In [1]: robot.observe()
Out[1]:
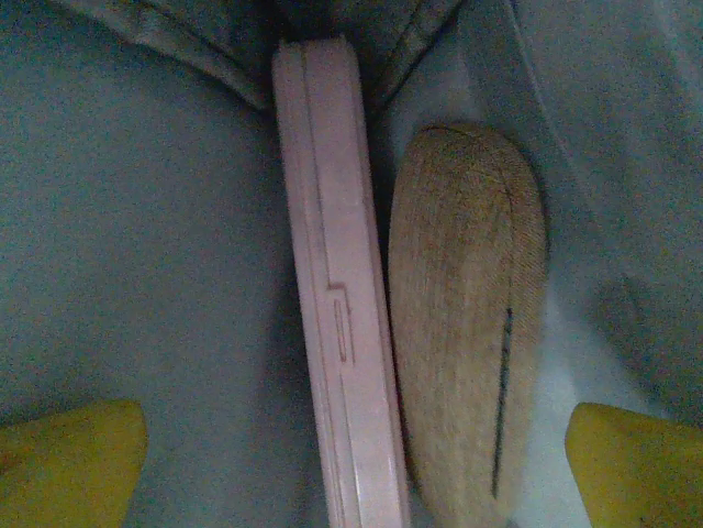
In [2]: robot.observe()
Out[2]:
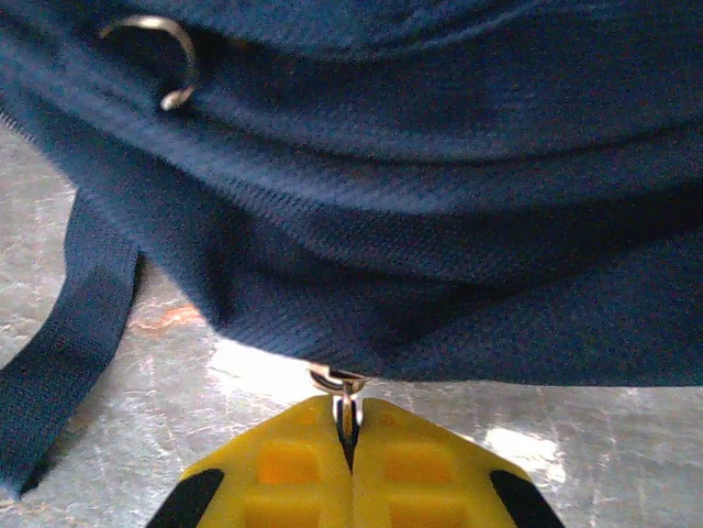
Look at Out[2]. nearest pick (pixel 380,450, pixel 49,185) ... pixel 380,450
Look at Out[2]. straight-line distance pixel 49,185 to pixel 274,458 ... 5.0 inches
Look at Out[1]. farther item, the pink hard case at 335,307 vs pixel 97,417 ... the pink hard case at 335,307
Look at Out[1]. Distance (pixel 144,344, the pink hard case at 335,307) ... 2.3 inches
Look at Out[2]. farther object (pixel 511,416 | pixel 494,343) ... pixel 511,416
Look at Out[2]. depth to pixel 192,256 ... 3.7 inches
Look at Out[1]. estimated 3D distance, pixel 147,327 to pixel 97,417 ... 1.4 inches
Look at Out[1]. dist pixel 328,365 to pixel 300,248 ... 1.6 inches
